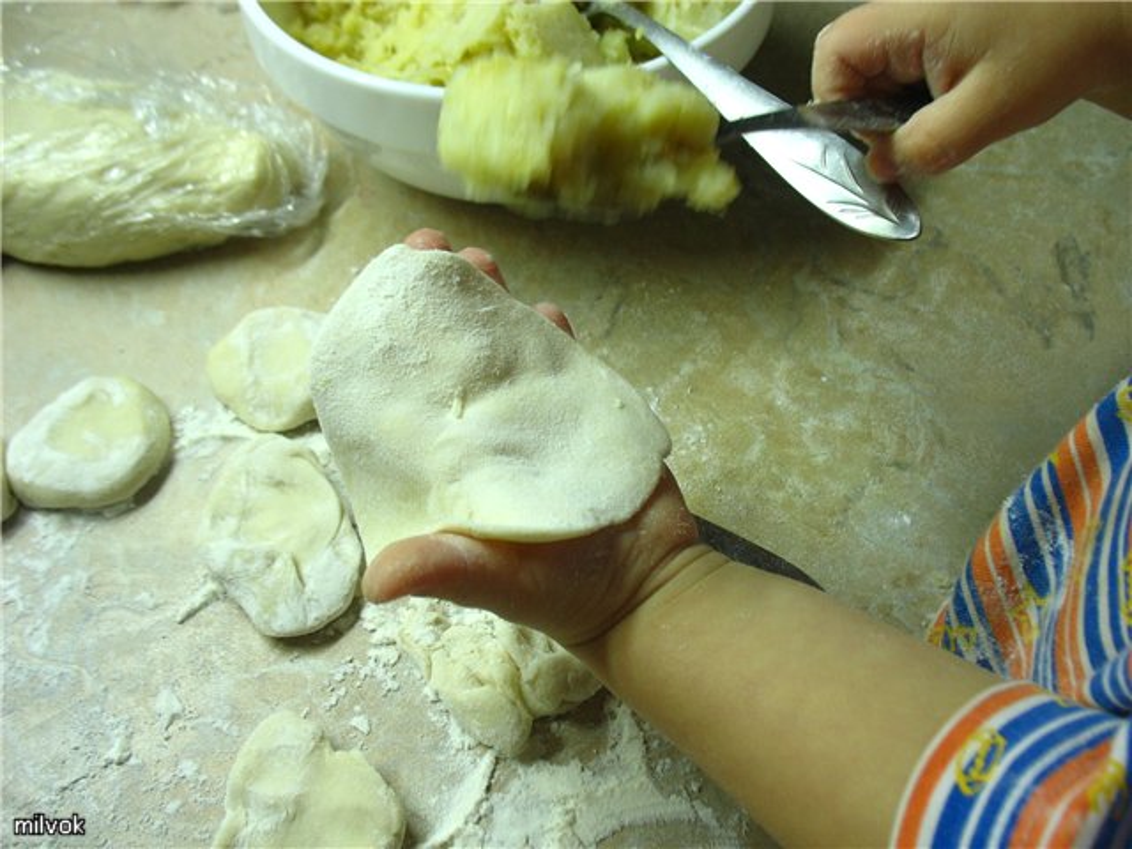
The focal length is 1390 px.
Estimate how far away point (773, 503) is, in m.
0.465
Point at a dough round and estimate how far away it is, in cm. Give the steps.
Position in the image: (474, 413)
Edges: (319, 335), (644, 497)
Size in pixels = √((644 - 319)² + (497 - 335)²) = 363 px
True size ≈ 9.8 cm
Depth = focal length · true size / size in pixels = 1390 · 9.8 / 363 = 37.5 cm
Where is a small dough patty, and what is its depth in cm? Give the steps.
Position in the image: (280, 538)
Edges: (252, 441), (310, 632)
Size in pixels = √((310 - 252)² + (632 - 441)²) = 200 px
True size ≈ 6.4 cm
Depth = focal length · true size / size in pixels = 1390 · 6.4 / 200 = 44.5 cm
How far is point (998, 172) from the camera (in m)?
0.539
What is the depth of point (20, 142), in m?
0.508
